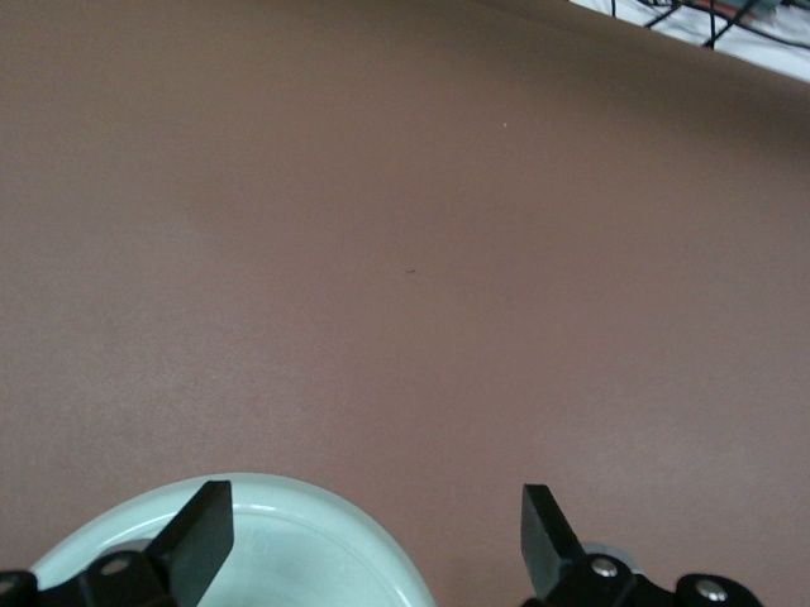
**Estimate depth: the green plate located at 291,557. Roughly is fine.**
approx. 7 in

**The green plate located at 291,557 left of the gripper? Return a boolean.**
true

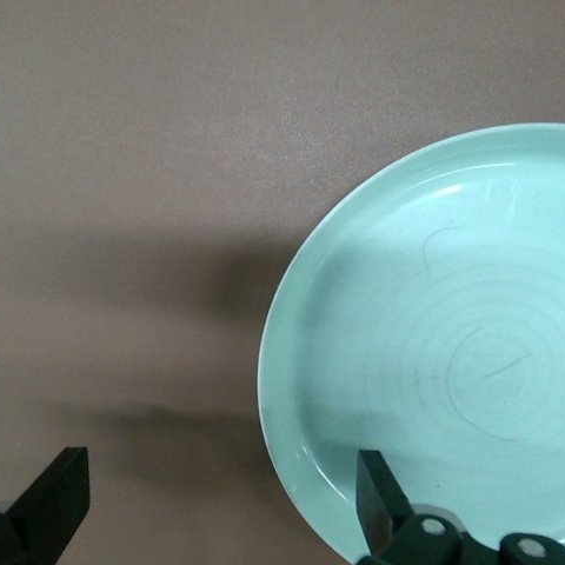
**Estimate depth: the green plate located at 463,353. Roughly is fine.**
approx. 7 in

**The green plate located at 463,353 left of the gripper? Return a boolean.**
false

